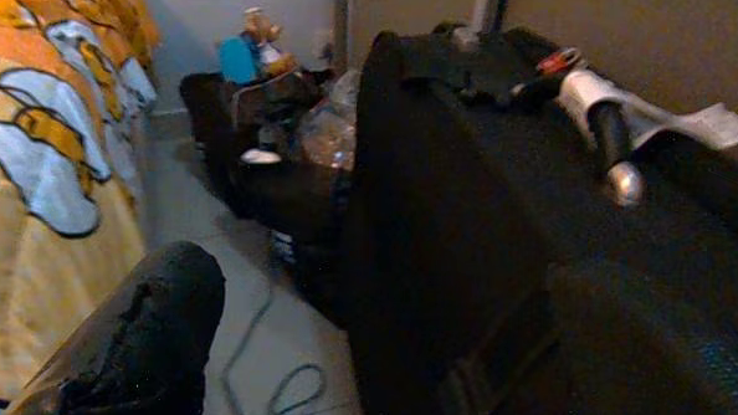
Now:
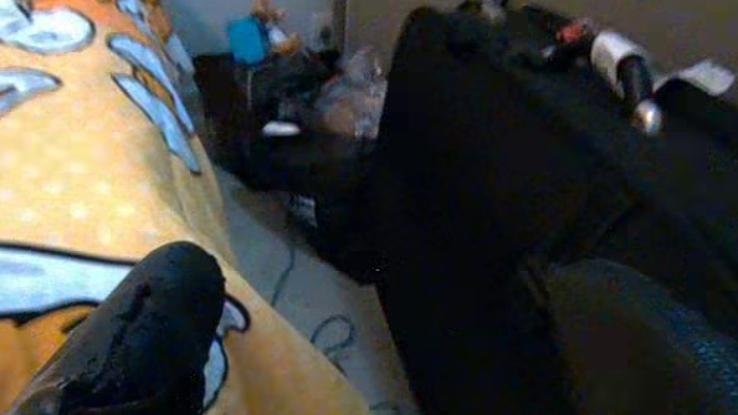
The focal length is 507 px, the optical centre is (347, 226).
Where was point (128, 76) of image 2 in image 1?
[4, 122]
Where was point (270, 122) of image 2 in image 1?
[250, 149]
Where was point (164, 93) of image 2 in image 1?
[67, 136]
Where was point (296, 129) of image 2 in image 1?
[275, 158]
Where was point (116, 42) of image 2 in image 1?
[7, 80]
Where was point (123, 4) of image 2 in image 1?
[57, 30]
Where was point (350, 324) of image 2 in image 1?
[322, 374]
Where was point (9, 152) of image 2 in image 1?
out of view
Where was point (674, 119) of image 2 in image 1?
[662, 183]
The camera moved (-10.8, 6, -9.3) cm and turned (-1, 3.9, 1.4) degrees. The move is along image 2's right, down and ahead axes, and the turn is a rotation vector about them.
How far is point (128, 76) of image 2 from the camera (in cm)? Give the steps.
In image 1: (4, 122)
Lens distortion: small
Corrected for the turn = (4, 122) rotated by (1, -3.9, -1.4) degrees = (-53, 117)
Disparity in x = -53 - 128 = -181 px
Pixels from centre = -53 - 347 = -400 px
Depth = (focal length * move right - pixels from centre * move ahead) / disparity = (507 * (-10.8) - (-400) * (-9.3)) / (-181) = (-5475.6 - 3720) / (-181) = -9195.6 / (-181) = 50.8 cm
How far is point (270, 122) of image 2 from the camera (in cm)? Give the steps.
In image 1: (250, 149)
Lens distortion: small
Corrected for the turn = (250, 149) rotated by (1, -3.9, -1.4) degrees = (211, 142)
Disparity in x = 211 - 270 = -59 px
Pixels from centre = 211 - 347 = -136 px
Depth = (focal length * move right - pixels from centre * move ahead) / disparity = (507 * (-10.8) - (-136) * (-9.3)) / (-59) = (-5475.6 - 1264.8) / (-59) = -6740.4 / (-59) = 114.2 cm
